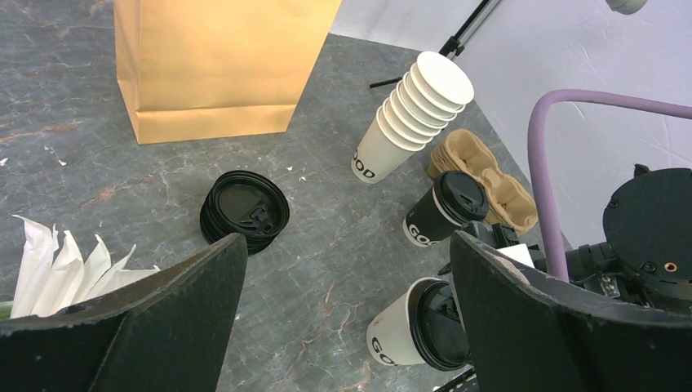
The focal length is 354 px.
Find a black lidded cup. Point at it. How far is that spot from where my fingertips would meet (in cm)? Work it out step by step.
Where the fingertips would meet: at (346, 241), depth: about 14.9 cm
Black lidded cup: at (445, 208), depth: about 47.7 cm
Forward = object depth - fingertip depth = 47.7 - 14.9 = 32.8 cm
Right of the fingertips: about 12.9 cm
Down from the fingertips: about -0.3 cm
Total distance = sqrt(forward^2 + right^2 + down^2) = sqrt(32.8^2 + 12.9^2 + (-0.3)^2) = 35.2 cm
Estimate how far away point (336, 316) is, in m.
0.44
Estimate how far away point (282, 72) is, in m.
0.45
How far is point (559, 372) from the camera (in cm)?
7.1
